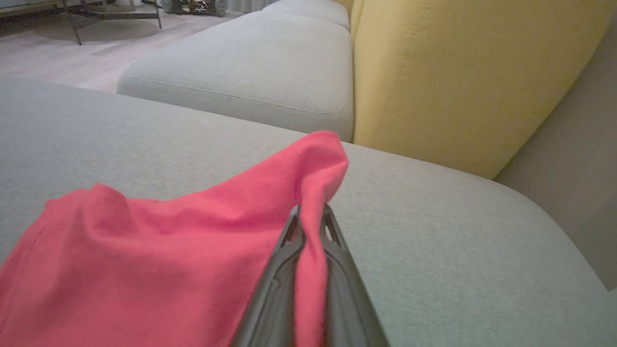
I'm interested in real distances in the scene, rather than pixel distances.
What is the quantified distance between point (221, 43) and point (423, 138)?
600 mm

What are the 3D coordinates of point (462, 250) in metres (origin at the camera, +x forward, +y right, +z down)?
(0.234, 0.153, 0.057)

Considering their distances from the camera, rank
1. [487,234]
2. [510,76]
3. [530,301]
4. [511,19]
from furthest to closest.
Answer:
[510,76] > [511,19] > [487,234] > [530,301]

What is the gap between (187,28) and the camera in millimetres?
2117

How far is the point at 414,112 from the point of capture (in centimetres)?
42.6

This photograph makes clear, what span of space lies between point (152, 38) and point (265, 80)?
1.911 metres

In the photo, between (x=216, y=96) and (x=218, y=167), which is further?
(x=216, y=96)

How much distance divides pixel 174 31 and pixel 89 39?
646 mm

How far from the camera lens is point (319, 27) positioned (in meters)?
1.048

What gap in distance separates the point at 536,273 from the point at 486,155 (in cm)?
30.1

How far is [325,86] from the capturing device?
0.585 m

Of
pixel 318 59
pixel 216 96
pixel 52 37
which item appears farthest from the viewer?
pixel 52 37

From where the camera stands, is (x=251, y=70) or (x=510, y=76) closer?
(x=510, y=76)

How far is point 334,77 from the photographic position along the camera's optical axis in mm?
642

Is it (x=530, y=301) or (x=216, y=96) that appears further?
(x=216, y=96)

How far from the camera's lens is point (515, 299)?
0.664ft

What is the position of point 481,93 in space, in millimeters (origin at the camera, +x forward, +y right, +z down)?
(382, 284, -164)

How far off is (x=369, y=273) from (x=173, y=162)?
22.9 centimetres

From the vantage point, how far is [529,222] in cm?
30.5

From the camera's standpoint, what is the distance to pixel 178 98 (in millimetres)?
511

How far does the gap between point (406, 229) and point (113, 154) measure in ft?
1.047

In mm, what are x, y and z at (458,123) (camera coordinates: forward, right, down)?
(422, 269, -125)

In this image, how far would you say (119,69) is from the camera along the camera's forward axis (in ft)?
4.286
